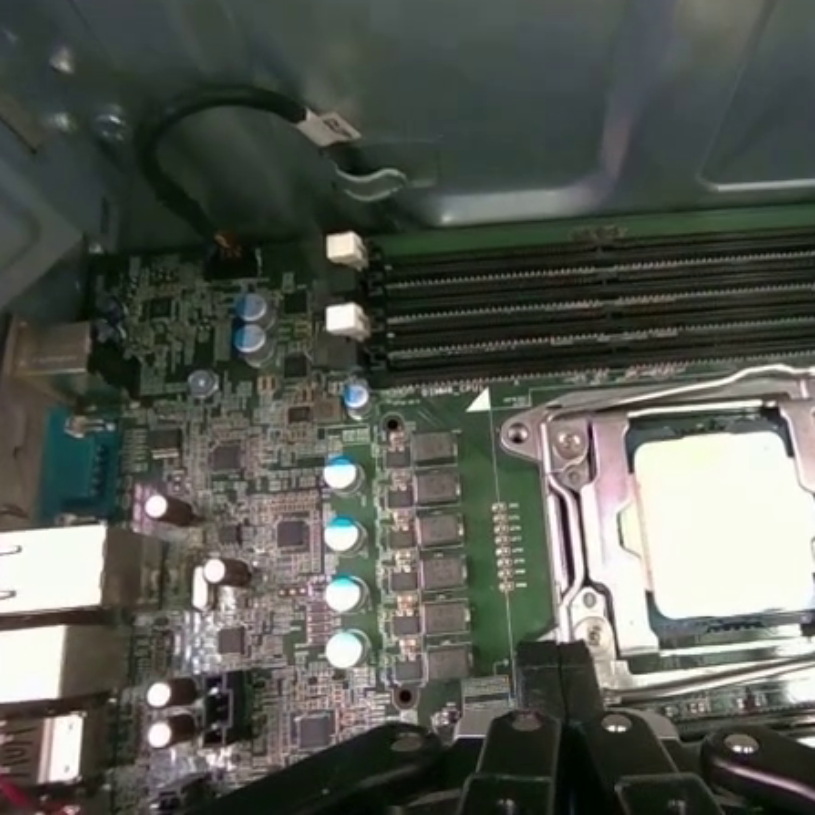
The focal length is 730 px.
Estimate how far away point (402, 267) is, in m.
0.20
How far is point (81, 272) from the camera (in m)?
0.20
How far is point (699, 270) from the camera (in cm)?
20.2
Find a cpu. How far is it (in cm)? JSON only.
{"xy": [730, 516], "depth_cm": 17.5}
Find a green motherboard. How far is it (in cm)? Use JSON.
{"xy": [261, 474], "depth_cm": 18.4}
